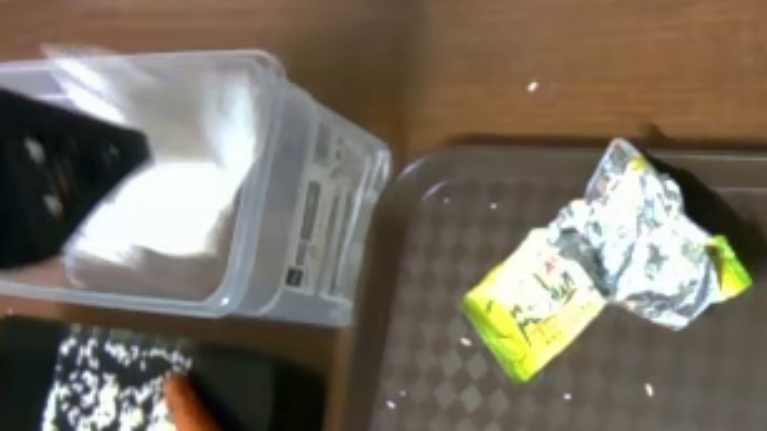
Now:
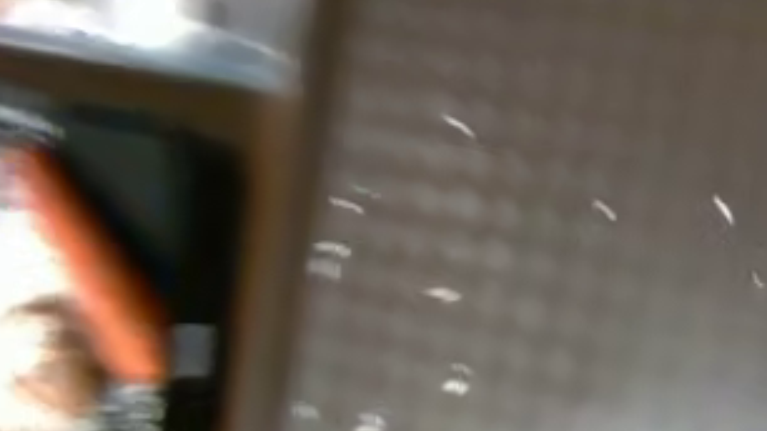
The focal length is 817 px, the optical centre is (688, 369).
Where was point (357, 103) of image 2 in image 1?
[399, 332]
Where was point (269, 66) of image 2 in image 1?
[343, 311]
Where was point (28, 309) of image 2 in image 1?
out of view
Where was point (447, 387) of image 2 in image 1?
out of view
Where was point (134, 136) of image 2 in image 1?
[247, 365]
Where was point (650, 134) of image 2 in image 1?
[599, 340]
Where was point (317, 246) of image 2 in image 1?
out of view
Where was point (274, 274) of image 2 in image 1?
out of view
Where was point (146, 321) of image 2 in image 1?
out of view
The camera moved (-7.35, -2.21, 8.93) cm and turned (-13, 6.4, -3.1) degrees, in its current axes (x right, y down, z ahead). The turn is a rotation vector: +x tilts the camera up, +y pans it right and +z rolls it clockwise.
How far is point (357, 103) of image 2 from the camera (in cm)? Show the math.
Match in image 1: (399, 332)
Lens distortion: small
With the camera's turn undone = (399, 332) rotated by (13, -6.4, 3.1) degrees = (285, 114)
Shift in x = 285 − 357 = -72 px
Pixels from centre = 285 − 688 = -403 px
Depth = (focal length × move right − pixels from centre × move ahead) ÷ shift = (817 × (-7.35) − (-403) × 8.93) ÷ (-72) = (-6004.95 − (-3598.79)) ÷ (-72) = -2406.16 ÷ (-72) = 33.4 cm
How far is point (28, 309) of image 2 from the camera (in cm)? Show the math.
Match in image 1: out of view, so can't triangulate
Depth by eye ≈ 37.1 cm
